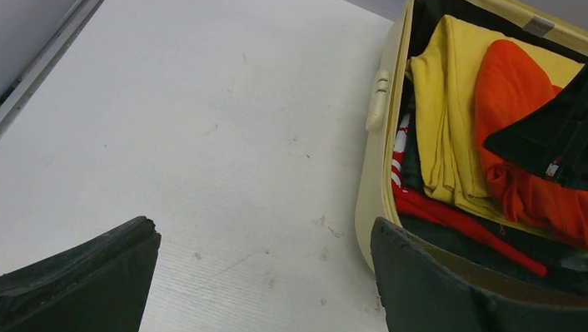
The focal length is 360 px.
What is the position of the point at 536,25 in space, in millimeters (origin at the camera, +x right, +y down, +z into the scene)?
(324, -188, 507)

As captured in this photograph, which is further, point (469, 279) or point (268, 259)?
point (268, 259)

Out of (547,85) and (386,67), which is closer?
(386,67)

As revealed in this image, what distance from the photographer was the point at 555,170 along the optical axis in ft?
0.935

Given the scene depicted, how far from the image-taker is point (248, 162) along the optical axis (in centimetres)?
41.3

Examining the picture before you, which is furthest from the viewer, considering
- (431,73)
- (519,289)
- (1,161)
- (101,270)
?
(431,73)

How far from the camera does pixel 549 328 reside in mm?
52

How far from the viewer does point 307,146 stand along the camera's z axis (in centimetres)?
44.6

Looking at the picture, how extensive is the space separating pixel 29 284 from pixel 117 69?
39.9 cm

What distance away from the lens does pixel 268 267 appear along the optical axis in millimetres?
366

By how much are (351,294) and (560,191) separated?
0.747ft

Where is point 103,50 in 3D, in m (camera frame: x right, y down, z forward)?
(-0.229, -0.139, 0.424)

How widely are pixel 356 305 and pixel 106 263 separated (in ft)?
1.055

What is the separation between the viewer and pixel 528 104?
42.6cm

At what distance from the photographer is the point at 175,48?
45.5 cm

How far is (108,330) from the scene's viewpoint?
0.101m

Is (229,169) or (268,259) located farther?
(229,169)

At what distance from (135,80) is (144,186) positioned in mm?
137

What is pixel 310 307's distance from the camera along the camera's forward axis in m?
0.361

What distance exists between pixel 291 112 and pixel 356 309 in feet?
0.800

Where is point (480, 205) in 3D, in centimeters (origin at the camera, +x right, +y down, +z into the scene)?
(19.2, 4.1, 37.8)

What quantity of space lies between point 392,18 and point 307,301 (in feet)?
1.534

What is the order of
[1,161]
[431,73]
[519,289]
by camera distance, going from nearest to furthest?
[519,289], [1,161], [431,73]
